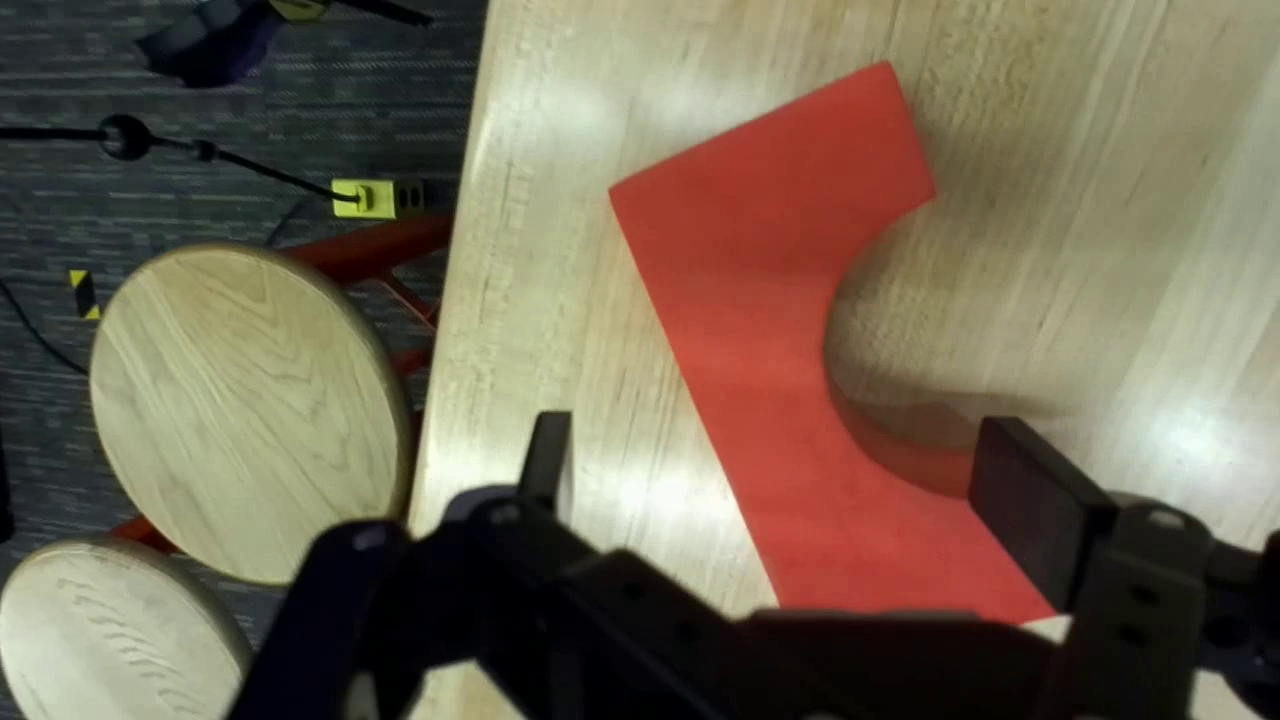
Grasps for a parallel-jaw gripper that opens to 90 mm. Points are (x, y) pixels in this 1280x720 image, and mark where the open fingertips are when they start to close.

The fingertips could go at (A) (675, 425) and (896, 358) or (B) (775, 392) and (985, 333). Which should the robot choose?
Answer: A

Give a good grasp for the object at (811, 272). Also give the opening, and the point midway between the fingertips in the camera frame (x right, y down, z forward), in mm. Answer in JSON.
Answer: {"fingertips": [[687, 422], [878, 358]], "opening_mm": 59, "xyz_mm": [41, 9, 217]}

